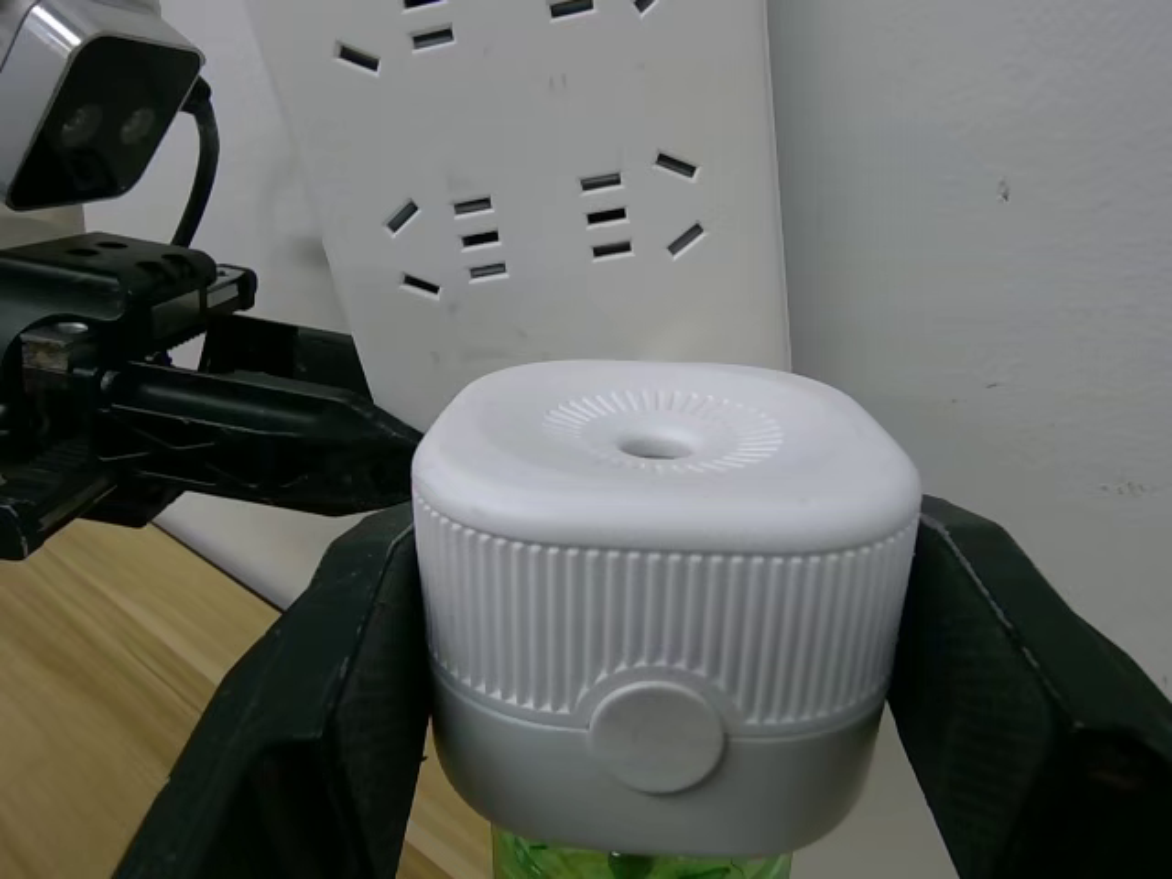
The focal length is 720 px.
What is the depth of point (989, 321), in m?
0.146
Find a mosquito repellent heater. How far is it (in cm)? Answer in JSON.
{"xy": [663, 570], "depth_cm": 6.5}
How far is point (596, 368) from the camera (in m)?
0.107
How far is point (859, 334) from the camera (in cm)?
16.1
